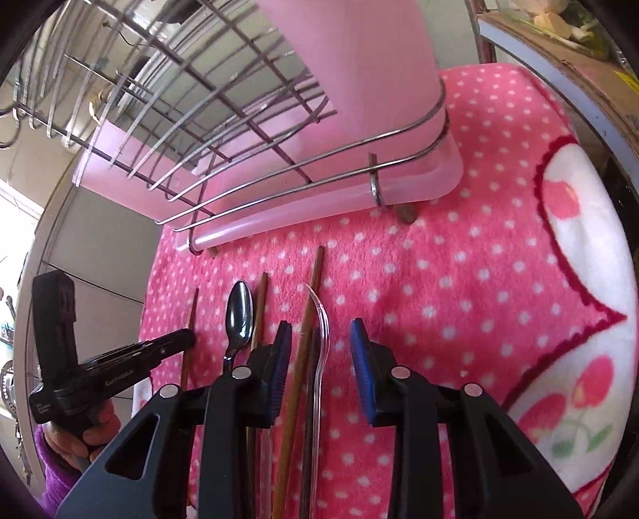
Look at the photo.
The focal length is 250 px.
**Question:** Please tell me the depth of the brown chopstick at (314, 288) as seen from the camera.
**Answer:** 0.161 m.

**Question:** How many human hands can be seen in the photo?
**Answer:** One human hand can be seen.

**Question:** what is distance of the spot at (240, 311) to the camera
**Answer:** 0.176 m.

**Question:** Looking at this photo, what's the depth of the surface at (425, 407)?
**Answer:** 0.060 m.

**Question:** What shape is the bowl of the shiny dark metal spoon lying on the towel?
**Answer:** Oval

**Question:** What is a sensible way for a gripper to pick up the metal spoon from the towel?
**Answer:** Grip it gently by the handle

